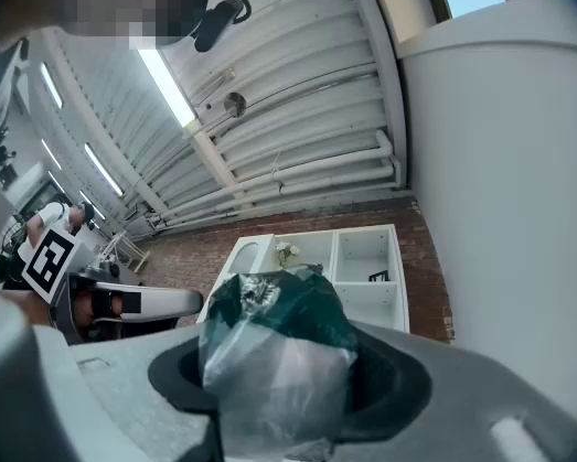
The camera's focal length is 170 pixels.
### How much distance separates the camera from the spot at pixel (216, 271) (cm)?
The depth is 164.2 centimeters.

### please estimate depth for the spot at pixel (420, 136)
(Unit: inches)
35.4 inches, roughly.

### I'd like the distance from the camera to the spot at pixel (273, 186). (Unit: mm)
Roughly 1653 millimeters.

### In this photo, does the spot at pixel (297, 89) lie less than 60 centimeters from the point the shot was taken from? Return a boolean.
False

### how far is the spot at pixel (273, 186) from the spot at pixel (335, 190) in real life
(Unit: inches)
They're about 24.5 inches apart.

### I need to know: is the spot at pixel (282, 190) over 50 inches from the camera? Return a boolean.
True

